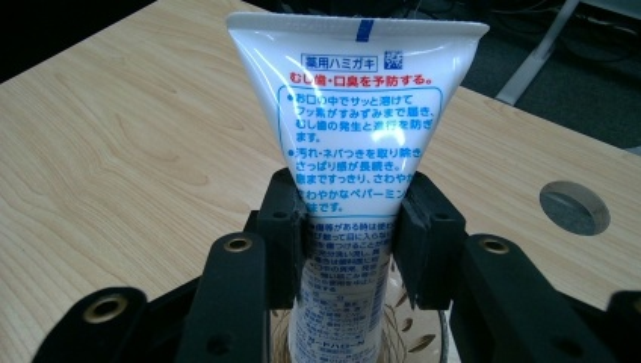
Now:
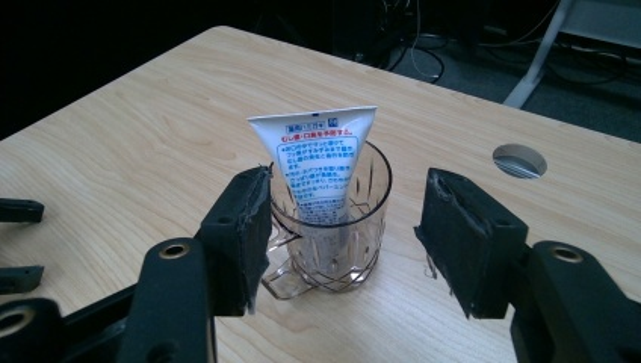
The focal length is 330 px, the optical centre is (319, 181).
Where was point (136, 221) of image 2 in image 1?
[72, 277]
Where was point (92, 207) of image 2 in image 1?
[13, 252]
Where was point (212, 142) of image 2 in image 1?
[178, 158]
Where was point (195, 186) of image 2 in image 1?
[154, 225]
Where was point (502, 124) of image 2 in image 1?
[550, 151]
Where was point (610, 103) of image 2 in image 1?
[620, 85]
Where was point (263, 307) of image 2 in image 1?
out of view
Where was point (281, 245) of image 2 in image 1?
hidden
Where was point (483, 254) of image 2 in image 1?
on the gripper
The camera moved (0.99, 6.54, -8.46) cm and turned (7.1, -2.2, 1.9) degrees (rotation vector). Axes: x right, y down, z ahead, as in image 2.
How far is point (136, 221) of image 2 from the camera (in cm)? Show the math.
Same point in image 1: (72, 277)
Lens distortion: small
Corrected for the turn = (72, 277) rotated by (-7.1, 2.2, -1.9) degrees = (84, 328)
Parallax in y = 328 - 221 = 107 px
Pixels from centre = 328 - 181 = 147 px
Depth = (focal length × move down - pixels from centre × move ahead) / parallax = (330 × 6.54 - 147 × (-8.46)) / 107 = (2158.2 - (-1243.62)) / 107 = 3401.82 / 107 = 31.8 cm
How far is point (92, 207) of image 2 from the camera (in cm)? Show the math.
Same point in image 1: (13, 252)
Lens distortion: small
Corrected for the turn = (13, 252) rotated by (-7.1, 2.2, -1.9) degrees = (28, 303)
Parallax in y = 303 - 207 = 96 px
Pixels from centre = 303 - 181 = 122 px
Depth = (focal length × move down - pixels from centre × move ahead) / parallax = (330 × 6.54 - 122 × (-8.46)) / 96 = (2158.2 - (-1032.12)) / 96 = 3190.32 / 96 = 33.2 cm
